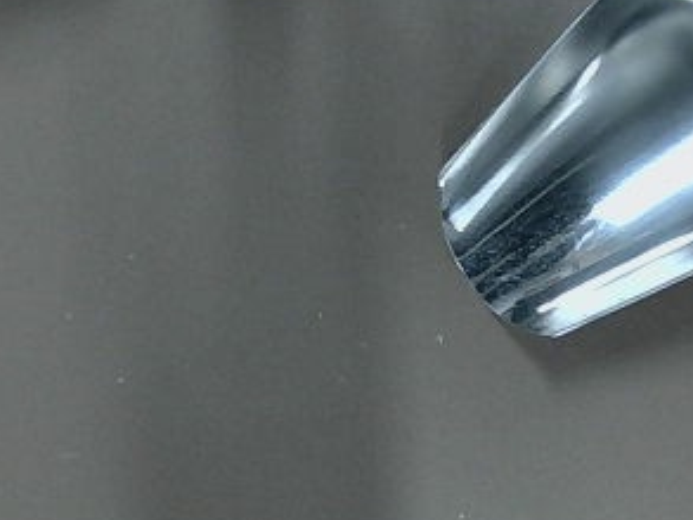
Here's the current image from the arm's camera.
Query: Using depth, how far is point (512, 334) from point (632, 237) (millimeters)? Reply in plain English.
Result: I'd say 57 millimetres.
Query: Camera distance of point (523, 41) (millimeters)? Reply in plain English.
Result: About 394 millimetres.
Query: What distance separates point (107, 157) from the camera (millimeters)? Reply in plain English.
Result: It's 417 millimetres away.
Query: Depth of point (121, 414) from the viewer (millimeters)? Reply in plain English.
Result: That's 405 millimetres.
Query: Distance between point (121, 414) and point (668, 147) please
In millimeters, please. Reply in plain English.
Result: Just about 214 millimetres.
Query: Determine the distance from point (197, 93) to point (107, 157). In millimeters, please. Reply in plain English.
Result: They're about 40 millimetres apart.
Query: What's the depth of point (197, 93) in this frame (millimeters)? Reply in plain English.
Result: Maybe 414 millimetres.
